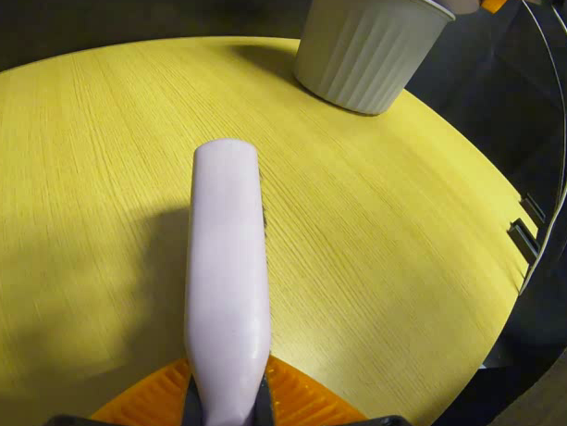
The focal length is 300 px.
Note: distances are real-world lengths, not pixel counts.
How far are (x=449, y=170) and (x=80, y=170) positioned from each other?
504 millimetres

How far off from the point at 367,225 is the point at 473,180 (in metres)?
0.322

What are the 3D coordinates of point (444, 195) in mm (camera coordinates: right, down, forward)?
(230, -29, 376)

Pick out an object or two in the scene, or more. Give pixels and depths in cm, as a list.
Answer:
- yellow desktop [20, 207]: 16.3 cm
- small broom [228, 256]: 11.8 cm
- bin [367, 37]: 30.7 cm

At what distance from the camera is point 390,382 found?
0.193m

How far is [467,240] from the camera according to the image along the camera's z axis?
33.7 cm

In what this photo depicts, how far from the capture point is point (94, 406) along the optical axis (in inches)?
4.42

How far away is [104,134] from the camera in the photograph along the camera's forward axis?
23.8 cm

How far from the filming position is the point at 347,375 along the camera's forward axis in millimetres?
186

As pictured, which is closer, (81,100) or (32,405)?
(32,405)

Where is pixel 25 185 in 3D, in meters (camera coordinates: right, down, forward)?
(-0.210, -0.029, 0.175)

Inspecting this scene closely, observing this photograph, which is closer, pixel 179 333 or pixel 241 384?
pixel 241 384

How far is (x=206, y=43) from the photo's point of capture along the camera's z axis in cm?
44.7

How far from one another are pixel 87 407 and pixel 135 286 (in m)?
0.100

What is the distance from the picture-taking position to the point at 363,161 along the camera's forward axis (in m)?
0.346

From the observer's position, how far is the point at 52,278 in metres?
0.147

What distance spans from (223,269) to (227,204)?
0.034m

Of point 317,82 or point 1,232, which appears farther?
point 317,82
